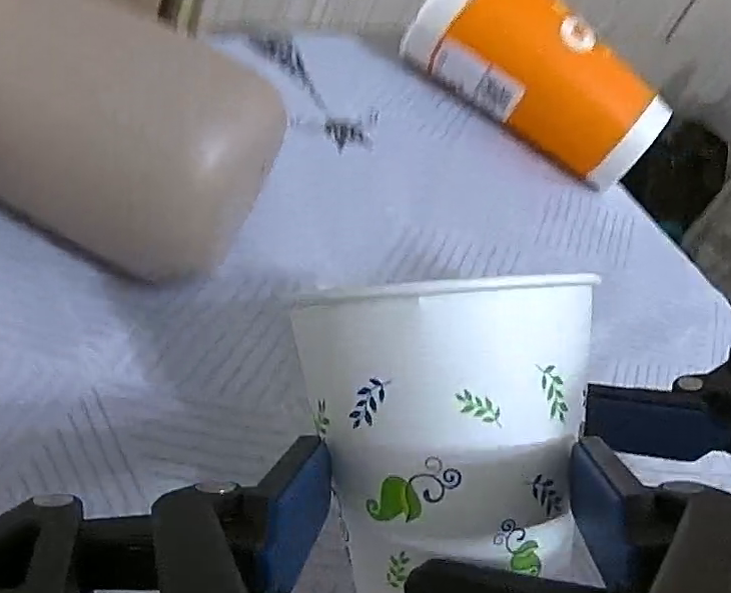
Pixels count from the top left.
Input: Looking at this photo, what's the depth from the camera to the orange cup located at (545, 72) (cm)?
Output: 35.9 cm.
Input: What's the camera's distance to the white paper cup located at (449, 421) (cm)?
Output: 14.4 cm.
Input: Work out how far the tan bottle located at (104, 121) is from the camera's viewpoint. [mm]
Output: 200 mm.
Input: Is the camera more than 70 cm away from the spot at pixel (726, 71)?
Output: Yep.
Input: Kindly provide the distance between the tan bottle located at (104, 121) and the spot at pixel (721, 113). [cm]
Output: 138.9 cm.
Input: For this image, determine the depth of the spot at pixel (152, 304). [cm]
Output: 24.0 cm.
